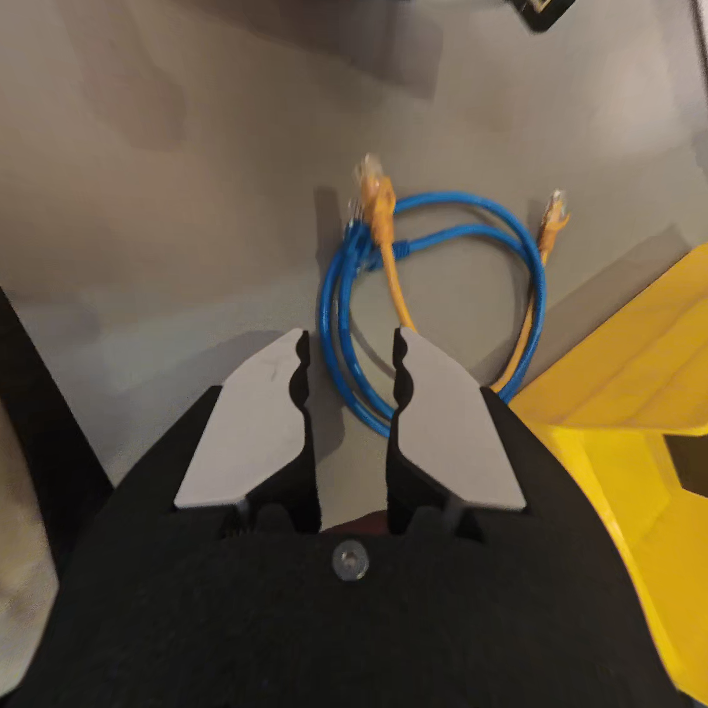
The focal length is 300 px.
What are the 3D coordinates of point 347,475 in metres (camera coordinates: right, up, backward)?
(-0.004, -0.071, -0.174)

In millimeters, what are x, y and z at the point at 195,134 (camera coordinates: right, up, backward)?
(-79, 109, -148)

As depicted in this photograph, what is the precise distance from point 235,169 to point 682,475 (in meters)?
0.428

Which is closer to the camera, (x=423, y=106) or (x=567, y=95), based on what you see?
(x=423, y=106)

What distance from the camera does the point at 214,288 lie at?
15.1cm

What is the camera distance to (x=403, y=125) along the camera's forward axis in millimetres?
184

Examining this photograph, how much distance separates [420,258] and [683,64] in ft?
1.125

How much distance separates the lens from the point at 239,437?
7.5 centimetres

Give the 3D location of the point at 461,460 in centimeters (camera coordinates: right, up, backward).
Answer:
(2.5, -2.5, -7.0)

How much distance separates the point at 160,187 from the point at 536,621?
0.196 meters

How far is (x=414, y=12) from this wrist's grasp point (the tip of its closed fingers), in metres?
0.211

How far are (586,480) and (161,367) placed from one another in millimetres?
231

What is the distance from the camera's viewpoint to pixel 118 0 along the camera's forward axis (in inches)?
5.38

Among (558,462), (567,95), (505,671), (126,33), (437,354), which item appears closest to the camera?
(505,671)

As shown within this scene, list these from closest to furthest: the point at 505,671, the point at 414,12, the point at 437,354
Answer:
the point at 505,671, the point at 437,354, the point at 414,12

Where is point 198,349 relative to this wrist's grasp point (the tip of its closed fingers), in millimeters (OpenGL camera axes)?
(-77, -7, -6)

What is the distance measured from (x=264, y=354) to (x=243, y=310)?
0.198 feet

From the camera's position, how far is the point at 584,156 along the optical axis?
23.5cm

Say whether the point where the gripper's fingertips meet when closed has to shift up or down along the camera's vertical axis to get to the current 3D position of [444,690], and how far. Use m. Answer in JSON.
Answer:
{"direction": "down", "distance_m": 0.052}

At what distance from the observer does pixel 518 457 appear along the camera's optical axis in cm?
7.1

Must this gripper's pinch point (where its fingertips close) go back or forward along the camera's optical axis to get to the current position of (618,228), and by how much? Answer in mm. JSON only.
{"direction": "forward", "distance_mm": 104}

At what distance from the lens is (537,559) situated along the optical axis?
53 millimetres

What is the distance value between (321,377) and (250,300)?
0.185 feet

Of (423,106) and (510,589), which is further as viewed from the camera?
(423,106)

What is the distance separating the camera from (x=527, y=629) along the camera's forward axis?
0.042 metres

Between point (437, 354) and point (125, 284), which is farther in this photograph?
point (125, 284)

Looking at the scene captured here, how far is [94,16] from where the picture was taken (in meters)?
0.134
